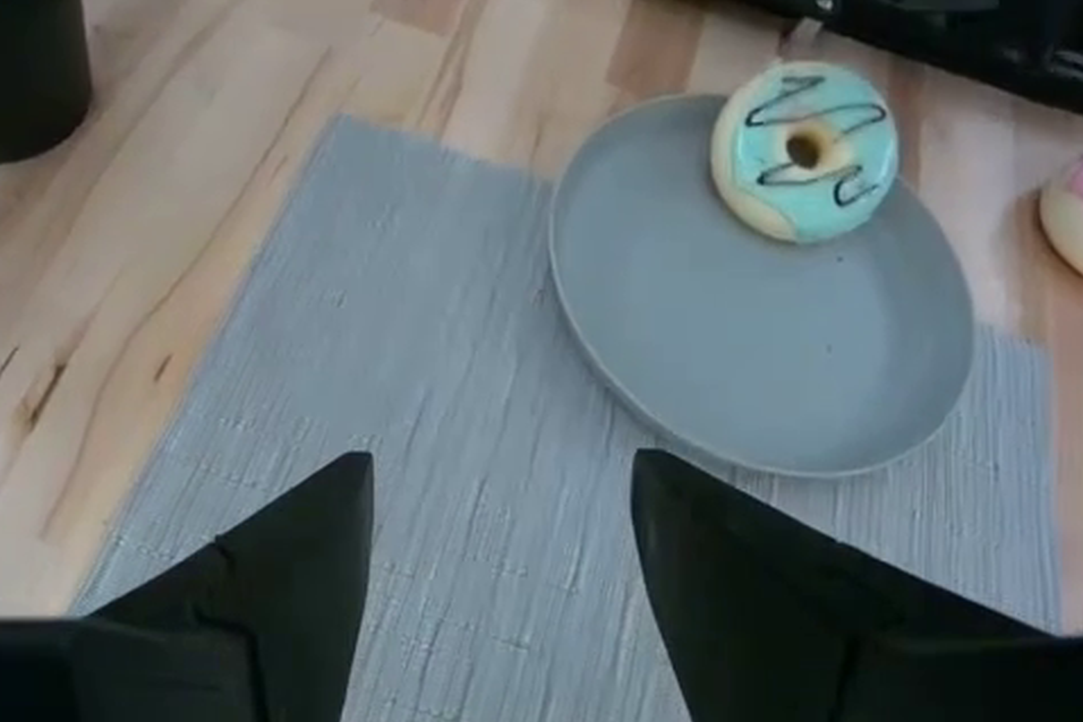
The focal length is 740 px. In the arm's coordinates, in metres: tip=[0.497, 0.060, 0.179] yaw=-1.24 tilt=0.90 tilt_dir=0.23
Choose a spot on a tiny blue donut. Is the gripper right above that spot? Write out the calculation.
Tiny blue donut: at (803, 145)
Spot straight below the gripper: (410, 667)
Error right in the picture ≈ 0.169 m
Error up in the picture ≈ 0.216 m
Picture right, in the arm's axes = (cos(yaw), sin(yaw)) = (cos(-1.24), sin(-1.24)) = (0.325, -0.946)
Picture up, in the arm's axes = (-sin(yaw), cos(yaw)) = (0.946, 0.325)
Move = error right * picture right + error up * picture up = 0.169 * (0.325, -0.946) + 0.216 * (0.946, 0.325) = (0.259, -0.090) m
New position = tip + move = (0.497, 0.060) + (0.259, -0.090) = (0.756, -0.030) m
Distance to move = sqrt(0.259^2 + (-0.090)^2) = 0.274 m
Lined up (within 0.02 m)? 0.274 >= 0.02, so no
